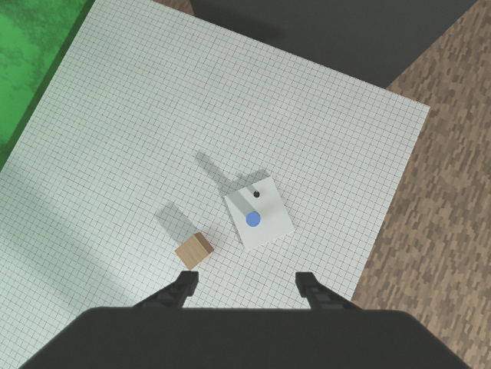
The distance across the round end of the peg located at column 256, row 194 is 0.01 m.
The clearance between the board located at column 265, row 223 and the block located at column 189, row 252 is 0.05 m.
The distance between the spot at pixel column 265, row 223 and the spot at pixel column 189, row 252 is 0.13 m.
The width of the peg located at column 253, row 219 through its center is 0.02 m.
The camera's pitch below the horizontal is 83°.
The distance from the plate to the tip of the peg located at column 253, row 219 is 0.06 m.
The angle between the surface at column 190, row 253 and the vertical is 90°.
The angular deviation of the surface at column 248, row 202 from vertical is 90°.
